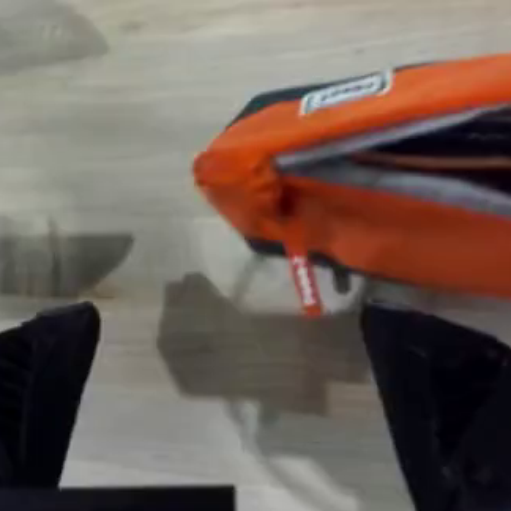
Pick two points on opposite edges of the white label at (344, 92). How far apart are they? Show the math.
Real size: about 3.6 cm
Endpoints: (301, 104), (391, 80)
Size in the image = sqrt((391 - 301)^2 + (104 - 80)^2) = 93 px
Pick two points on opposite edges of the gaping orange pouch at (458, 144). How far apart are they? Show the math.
Real size: about 8.4 cm
Endpoints: (458, 60), (460, 290)
Size in the image = sqrt((460 - 458)^2 + (290 - 60)^2) = 230 px
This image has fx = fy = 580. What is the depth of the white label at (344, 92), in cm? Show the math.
Depth = focal length * real size / size in the image = 580 * 3.6 / 93 = 22.5 cm
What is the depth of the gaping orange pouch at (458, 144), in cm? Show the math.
Depth = focal length * real size / size in the image = 580 * 8.4 / 230 = 21.2 cm
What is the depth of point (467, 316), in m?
0.267
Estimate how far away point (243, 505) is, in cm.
30.1
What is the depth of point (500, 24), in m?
0.259
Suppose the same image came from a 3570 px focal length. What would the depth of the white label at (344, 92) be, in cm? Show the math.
Depth = focal length * real size / size in the image = 3570 * 3.6 / 93 = 138.2 cm
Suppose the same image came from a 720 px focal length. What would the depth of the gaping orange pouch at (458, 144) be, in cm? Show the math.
Depth = focal length * real size / size in the image = 720 * 8.4 / 230 = 26.3 cm
